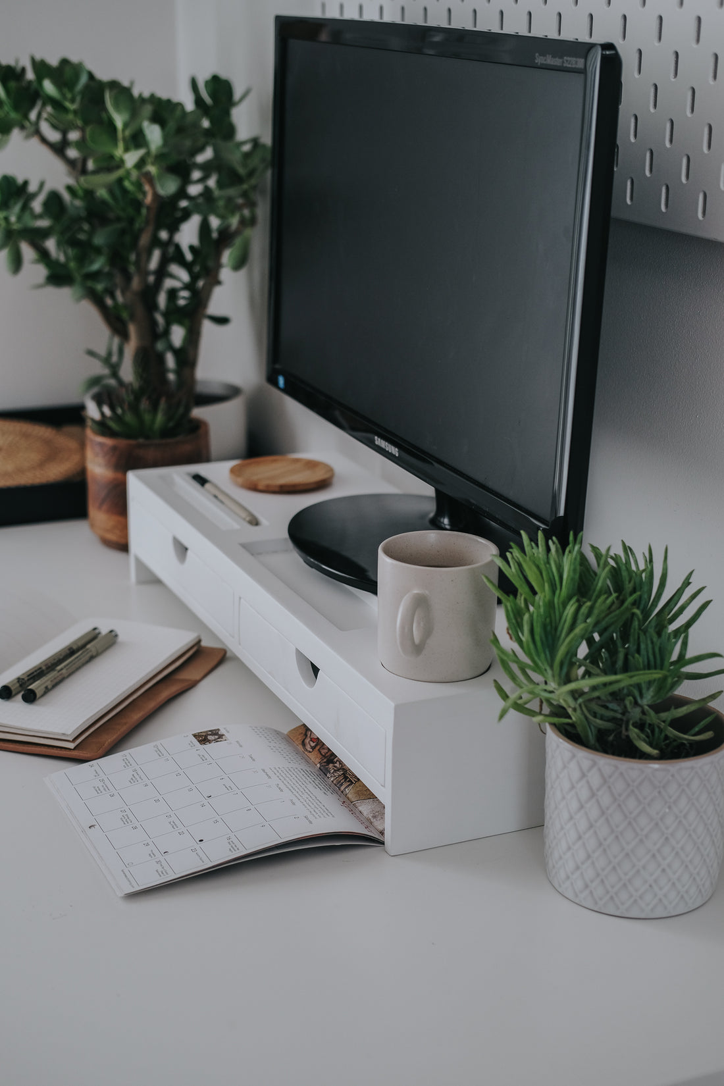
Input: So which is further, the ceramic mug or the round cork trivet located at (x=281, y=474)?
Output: round cork trivet
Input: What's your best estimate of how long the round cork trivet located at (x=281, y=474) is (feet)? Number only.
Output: 0.3
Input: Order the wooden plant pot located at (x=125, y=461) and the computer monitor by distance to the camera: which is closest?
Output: computer monitor
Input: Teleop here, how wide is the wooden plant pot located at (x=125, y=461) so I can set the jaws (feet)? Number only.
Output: 0.4
